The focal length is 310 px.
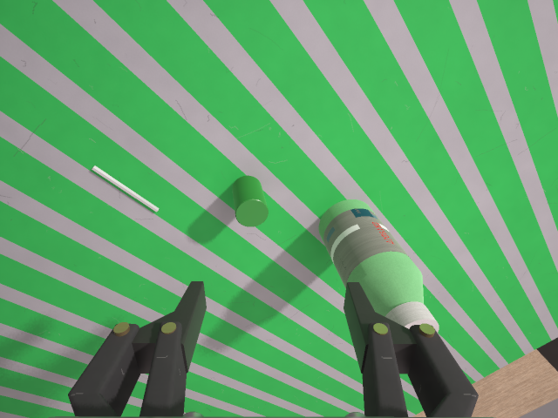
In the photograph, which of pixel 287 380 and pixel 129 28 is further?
pixel 287 380

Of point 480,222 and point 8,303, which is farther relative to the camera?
point 480,222

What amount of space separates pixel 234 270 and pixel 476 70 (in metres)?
0.253

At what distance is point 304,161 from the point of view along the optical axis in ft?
0.806

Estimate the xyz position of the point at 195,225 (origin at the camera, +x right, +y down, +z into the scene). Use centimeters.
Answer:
(-6.8, 1.3, 25.9)

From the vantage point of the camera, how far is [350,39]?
204 millimetres

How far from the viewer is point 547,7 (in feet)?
0.708

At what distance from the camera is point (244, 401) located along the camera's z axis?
42.3 centimetres

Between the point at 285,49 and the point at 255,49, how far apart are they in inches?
0.75

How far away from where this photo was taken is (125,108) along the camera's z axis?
0.202 m

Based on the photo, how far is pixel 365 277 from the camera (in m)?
0.207

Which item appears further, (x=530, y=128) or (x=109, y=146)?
(x=530, y=128)

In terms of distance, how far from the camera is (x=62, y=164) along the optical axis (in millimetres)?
213

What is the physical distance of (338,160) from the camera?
251 millimetres

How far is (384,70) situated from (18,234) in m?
0.292

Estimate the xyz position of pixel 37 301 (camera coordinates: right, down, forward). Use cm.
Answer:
(-20.8, 8.0, 27.1)

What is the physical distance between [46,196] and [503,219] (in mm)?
408
